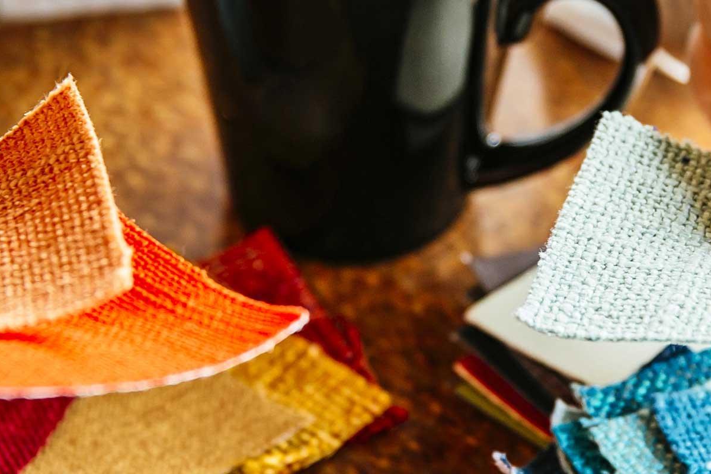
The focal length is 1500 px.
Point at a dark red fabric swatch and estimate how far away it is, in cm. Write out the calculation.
Location: (288, 288)
Edges: (234, 244), (404, 420)
Size in the image = √((404 - 234)² + (420 - 244)²) = 245 px
True size ≈ 7.1 cm
Distance = focal length · true size / size in the image = 1500 · 7.1 / 245 = 43.5 cm
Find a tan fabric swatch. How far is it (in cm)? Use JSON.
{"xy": [9, 231], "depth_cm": 30.5}
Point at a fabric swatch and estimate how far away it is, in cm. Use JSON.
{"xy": [52, 276], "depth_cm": 29.0}
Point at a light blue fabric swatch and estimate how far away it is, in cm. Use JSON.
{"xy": [682, 258], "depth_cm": 33.9}
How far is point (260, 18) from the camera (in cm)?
37.6
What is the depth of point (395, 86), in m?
0.399
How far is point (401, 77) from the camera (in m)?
0.397
